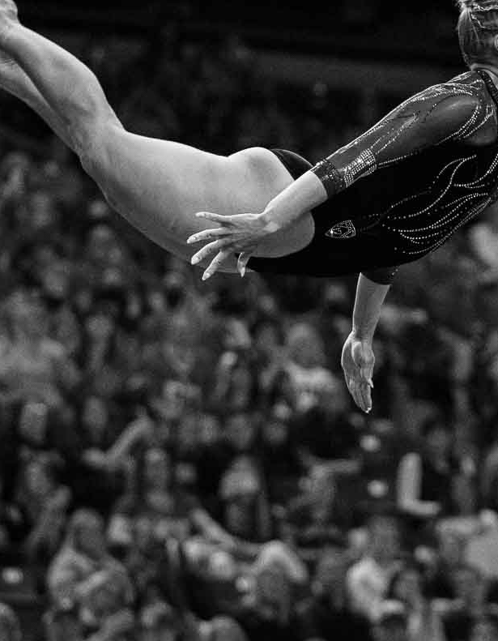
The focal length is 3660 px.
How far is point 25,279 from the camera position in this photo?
1949 cm

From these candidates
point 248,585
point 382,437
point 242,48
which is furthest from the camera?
point 242,48

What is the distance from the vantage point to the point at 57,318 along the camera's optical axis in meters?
18.8

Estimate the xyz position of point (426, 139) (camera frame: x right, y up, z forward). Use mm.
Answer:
(395, 403, 8153)

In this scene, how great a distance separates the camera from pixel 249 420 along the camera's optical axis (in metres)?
18.4

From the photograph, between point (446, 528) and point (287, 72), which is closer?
point (446, 528)

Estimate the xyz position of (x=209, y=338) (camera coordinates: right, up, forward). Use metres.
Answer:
(-0.21, -0.10, 19.69)

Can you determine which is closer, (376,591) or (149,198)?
(149,198)

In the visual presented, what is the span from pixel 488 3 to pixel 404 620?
25.1ft

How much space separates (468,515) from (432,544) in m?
0.33

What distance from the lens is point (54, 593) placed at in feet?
51.4

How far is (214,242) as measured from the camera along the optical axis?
24.9 ft

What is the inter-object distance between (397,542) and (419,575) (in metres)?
0.82

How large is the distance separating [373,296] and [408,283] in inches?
528

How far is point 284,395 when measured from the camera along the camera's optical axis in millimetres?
19219

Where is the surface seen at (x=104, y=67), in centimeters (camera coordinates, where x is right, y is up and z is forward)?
(-100, 176, 2547)

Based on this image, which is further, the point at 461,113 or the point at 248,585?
the point at 248,585

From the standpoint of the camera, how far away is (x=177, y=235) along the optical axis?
8446 millimetres

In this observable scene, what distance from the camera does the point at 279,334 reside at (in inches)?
808

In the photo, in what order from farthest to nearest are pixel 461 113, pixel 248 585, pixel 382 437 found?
pixel 382 437 → pixel 248 585 → pixel 461 113

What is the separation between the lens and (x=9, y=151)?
24039mm

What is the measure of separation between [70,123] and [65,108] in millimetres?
47

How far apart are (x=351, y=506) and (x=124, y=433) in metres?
1.57
